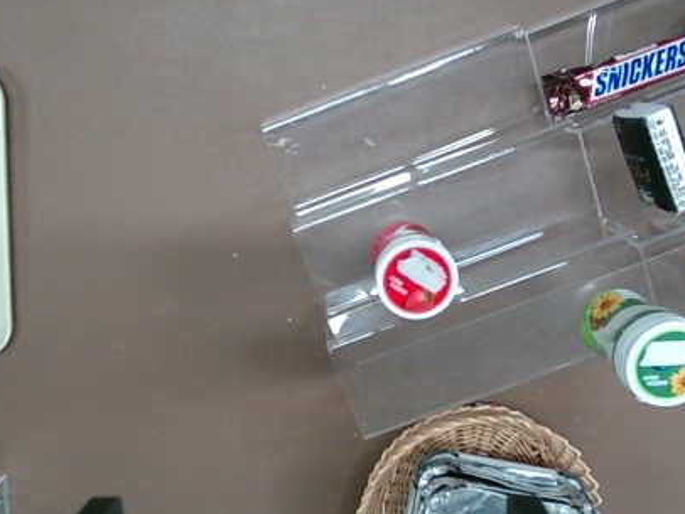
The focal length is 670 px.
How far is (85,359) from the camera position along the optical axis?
604mm

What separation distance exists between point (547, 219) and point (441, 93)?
0.14 m

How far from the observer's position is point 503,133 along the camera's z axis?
1.814ft

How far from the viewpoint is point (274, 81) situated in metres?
0.55

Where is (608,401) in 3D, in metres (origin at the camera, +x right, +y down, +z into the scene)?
(0.245, 0.134, 0.609)

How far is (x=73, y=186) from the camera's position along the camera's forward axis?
22.47 inches

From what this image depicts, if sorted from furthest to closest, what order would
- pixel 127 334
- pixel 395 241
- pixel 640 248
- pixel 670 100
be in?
pixel 127 334, pixel 670 100, pixel 640 248, pixel 395 241

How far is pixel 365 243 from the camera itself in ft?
1.89

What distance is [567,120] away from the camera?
1.750ft

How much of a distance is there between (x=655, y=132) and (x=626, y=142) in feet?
0.16

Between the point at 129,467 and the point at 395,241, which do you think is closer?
the point at 395,241

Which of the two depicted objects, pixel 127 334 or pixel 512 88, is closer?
pixel 512 88

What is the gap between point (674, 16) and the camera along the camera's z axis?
536mm

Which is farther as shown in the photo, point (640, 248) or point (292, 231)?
point (292, 231)

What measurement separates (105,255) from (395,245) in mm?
292

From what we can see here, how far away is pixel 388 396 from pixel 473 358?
70mm

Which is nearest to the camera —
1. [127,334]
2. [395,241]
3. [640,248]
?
[395,241]

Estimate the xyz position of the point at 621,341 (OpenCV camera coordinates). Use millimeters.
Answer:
(159, 48, 375)

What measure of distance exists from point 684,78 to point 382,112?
0.23m

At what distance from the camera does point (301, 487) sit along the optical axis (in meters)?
0.63

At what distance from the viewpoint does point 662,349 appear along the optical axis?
35.8 centimetres

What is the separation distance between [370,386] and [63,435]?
0.31m

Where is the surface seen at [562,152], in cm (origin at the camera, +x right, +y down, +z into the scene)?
(18.5, -8.8, 55.9)
